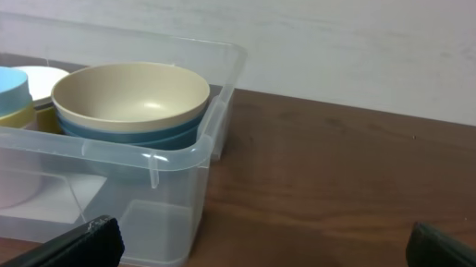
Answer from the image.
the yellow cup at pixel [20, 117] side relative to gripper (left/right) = left
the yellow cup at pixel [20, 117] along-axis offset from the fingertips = 160 millimetres
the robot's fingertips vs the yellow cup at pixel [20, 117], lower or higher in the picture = lower
